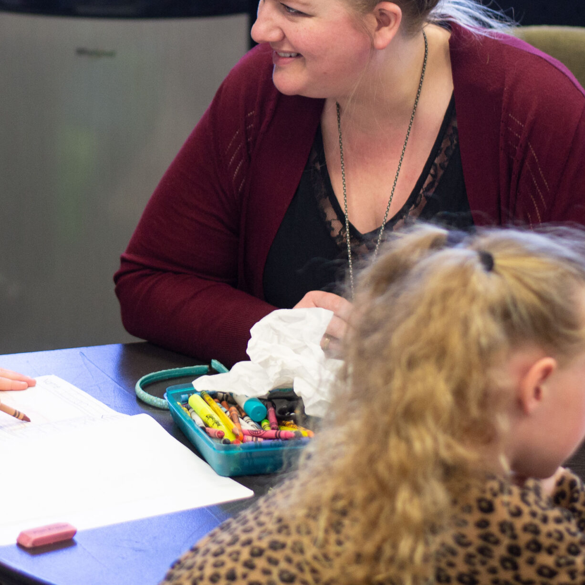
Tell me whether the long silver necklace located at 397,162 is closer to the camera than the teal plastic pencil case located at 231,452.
No.
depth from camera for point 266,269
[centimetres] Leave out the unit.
206
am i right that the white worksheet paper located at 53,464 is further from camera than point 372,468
Yes.
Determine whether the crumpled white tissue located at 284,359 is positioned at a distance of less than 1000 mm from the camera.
No.
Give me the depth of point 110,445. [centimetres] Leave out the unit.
172
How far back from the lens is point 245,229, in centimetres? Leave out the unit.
208
